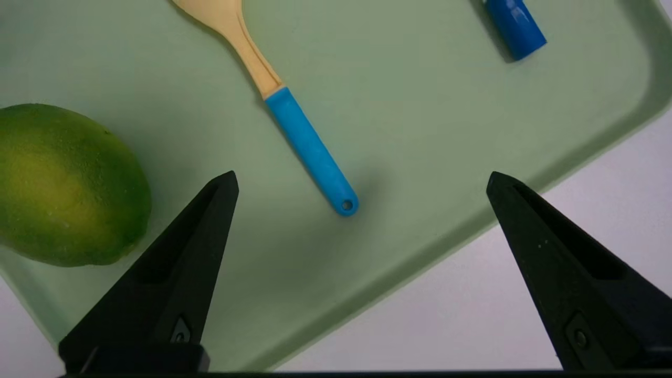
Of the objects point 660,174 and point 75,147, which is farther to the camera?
point 660,174

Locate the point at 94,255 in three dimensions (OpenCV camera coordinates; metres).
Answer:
(-0.111, 0.030, 0.155)

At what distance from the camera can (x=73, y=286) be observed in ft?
0.645

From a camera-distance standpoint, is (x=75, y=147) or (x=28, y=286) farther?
(x=28, y=286)

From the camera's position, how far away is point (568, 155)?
0.639 ft

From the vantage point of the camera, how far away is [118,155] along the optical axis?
0.168 metres

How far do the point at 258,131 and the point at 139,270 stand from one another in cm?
13.0

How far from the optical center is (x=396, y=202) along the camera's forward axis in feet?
0.645

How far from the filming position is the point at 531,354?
0.200 m

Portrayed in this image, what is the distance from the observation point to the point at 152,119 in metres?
0.195

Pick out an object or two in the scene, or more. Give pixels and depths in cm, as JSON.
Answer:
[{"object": "spoon-spatula", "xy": [294, 125], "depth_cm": 18.5}, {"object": "lime", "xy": [68, 184], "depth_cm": 14.4}, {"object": "green tray", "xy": [431, 131], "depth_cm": 19.5}]

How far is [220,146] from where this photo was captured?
0.643 ft

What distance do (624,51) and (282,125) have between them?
0.660 feet

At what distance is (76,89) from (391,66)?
7.21 inches

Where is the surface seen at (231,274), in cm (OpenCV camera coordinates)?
(-6.1, 4.9, 19.7)

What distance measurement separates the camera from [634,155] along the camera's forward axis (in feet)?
0.645

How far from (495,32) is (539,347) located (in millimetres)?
187

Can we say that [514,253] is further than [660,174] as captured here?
No
